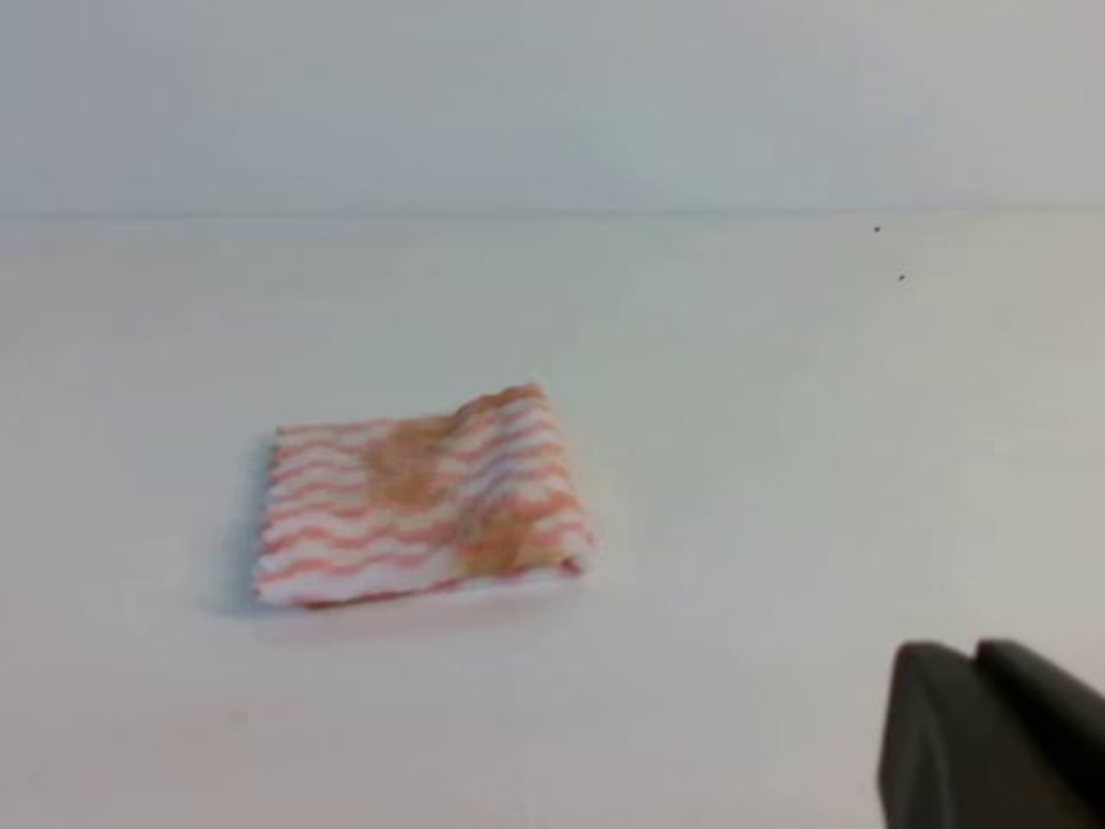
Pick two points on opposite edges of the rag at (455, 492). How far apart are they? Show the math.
Physical size ≈ 10.6 cm
Endpoints: (261, 517), (572, 477)
Size in pixels = √((572 − 261)² + (517 − 477)²) = 314 px
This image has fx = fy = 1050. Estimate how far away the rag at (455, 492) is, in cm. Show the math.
Distance from the camera = focal length × physical size ÷ size in pixels = 1050 × 10.6 ÷ 314 = 35.4 cm
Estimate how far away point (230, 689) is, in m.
0.303
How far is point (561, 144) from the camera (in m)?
0.577
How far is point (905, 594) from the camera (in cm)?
35.5
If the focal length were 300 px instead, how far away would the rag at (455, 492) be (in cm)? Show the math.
Distance from the camera = focal length × physical size ÷ size in pixels = 300 × 10.6 ÷ 314 = 10.1 cm
